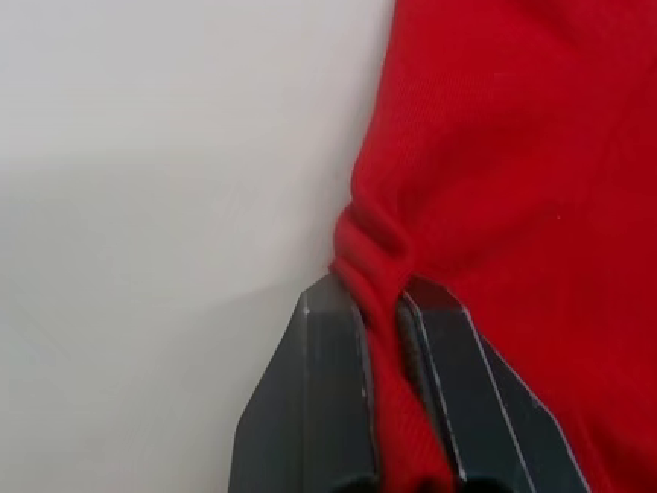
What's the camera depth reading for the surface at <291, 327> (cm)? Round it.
7
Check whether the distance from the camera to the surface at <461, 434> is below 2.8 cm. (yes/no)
No
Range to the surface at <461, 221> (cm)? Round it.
10
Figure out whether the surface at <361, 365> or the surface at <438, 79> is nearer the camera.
surface at <361, 365>
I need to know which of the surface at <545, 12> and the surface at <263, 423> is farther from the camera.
surface at <545, 12>
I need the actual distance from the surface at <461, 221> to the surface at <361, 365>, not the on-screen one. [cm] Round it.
5
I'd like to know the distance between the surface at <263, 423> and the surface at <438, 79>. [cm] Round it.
8
